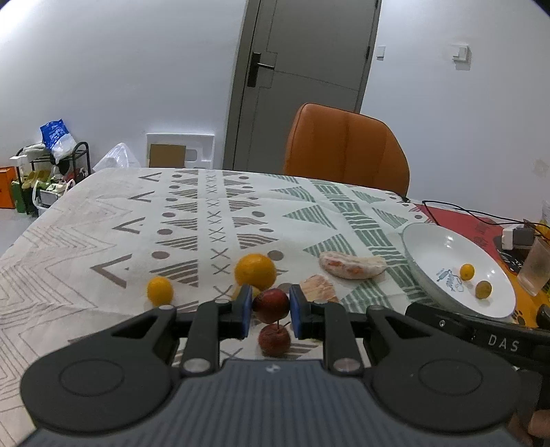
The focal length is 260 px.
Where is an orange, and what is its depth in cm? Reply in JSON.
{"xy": [254, 269], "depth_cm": 22.4}
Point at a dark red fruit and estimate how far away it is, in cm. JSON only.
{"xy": [272, 304], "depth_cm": 13.0}
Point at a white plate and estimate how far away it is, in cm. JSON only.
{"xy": [436, 253], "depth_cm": 34.5}
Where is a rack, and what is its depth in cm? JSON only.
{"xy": [79, 151], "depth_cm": 135.1}
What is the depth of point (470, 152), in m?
0.779
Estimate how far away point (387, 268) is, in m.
0.308
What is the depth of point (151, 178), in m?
0.424
